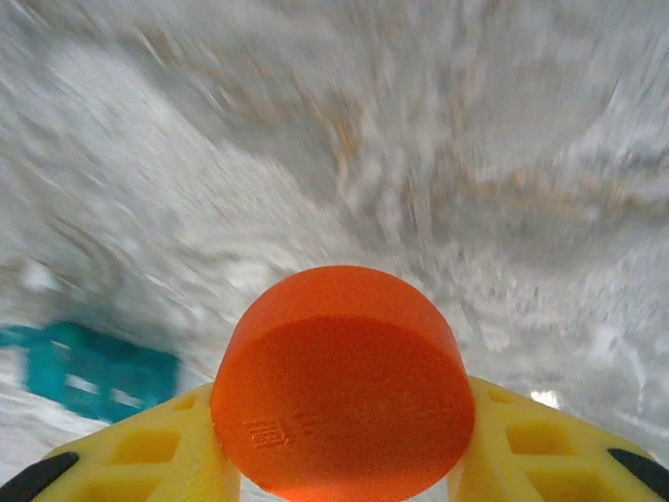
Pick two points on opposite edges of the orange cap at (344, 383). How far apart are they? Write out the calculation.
Actual size ≈ 4.5 cm
Opposite edges: (214, 383), (467, 383)
Apparent size = 467 − 214 = 253 px
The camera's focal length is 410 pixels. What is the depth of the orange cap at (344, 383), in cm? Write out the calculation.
Distance = focal length × actual size ÷ apparent size = 410 × 4.5 ÷ 253 = 7.3 cm
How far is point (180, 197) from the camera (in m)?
0.211
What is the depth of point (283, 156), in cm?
19.6
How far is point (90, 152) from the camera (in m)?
0.217
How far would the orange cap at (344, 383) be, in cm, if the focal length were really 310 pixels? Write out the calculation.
Distance = focal length × actual size ÷ apparent size = 310 × 4.5 ÷ 253 = 5.5 cm
